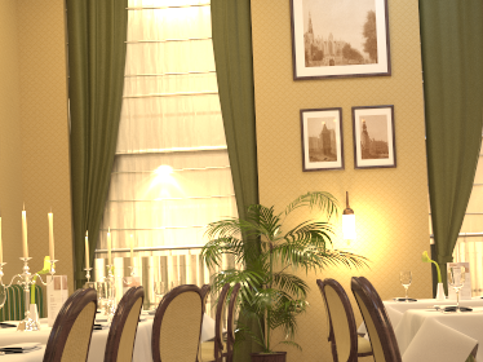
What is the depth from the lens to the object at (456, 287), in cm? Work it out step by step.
Edge pixels: (458, 262), (458, 309)
Actual span across the view ≈ 23.5 cm
Apparent span = 309 - 262 = 47 px
Focal length ≈ 1150 px
Distance = focal length * actual span / apparent span = 1150 * 23.5 / 47 = 575.0 cm
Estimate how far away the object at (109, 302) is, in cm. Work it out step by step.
Edge pixels: (109, 278), (107, 322)
Actual span across the view ≈ 24.1 cm
Apparent span = sqrt((109 - 107)^2 + (322 - 278)^2) = 44 px
Distance = focal length * actual span / apparent span = 1150 * 24.1 / 44 = 629.9 cm
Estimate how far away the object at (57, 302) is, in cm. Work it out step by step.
Edge pixels: (52, 274), (54, 320)
Actual span across the view ≈ 24.8 cm
Apparent span = sqrt((54 - 52)^2 + (320 - 274)^2) = 46 px
Distance = focal length * actual span / apparent span = 1150 * 24.8 / 46 = 620.0 cm
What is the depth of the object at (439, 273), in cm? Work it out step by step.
Edge pixels: (426, 251), (440, 299)
Actual span across the view ≈ 36.8 cm
Apparent span = sqrt((440 - 426)^2 + (299 - 251)^2) = 50 px
Distance = focal length * actual span / apparent span = 1150 * 36.8 / 50 = 846.4 cm
